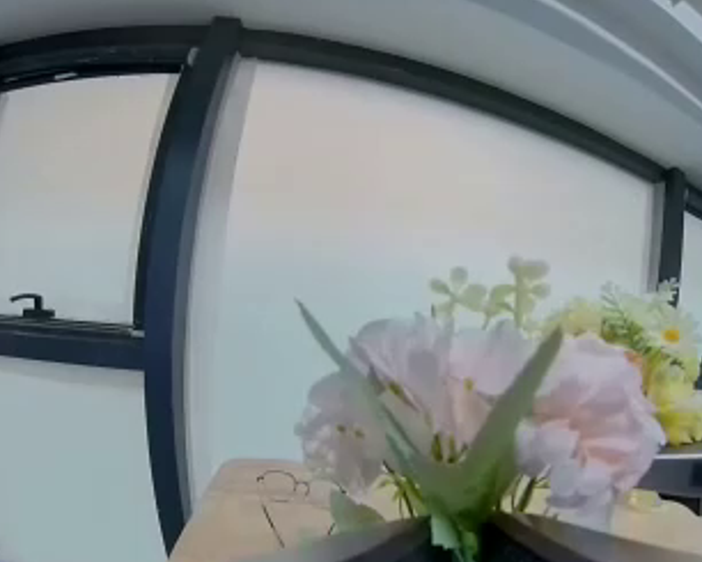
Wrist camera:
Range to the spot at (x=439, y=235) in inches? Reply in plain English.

I'd estimate 39.5 in.

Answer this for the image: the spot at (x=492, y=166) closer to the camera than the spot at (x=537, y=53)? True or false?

false

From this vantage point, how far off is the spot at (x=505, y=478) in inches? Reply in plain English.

Looks like 3.3 in.

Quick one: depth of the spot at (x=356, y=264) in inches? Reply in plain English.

It's about 38.7 in away.

